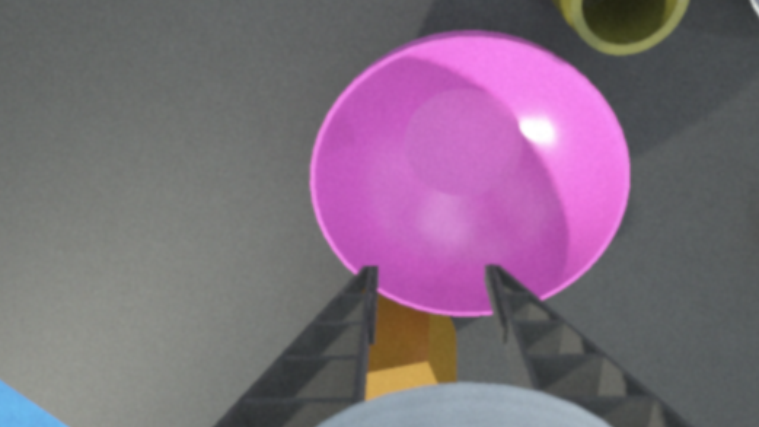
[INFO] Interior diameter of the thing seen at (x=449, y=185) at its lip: 0.127 m
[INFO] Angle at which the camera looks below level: 58 degrees
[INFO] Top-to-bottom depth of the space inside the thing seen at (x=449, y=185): 0.051 m
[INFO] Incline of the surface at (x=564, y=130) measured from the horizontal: 40 degrees
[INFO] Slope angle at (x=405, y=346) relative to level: 90 degrees
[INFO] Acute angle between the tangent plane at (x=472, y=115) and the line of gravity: 90 degrees
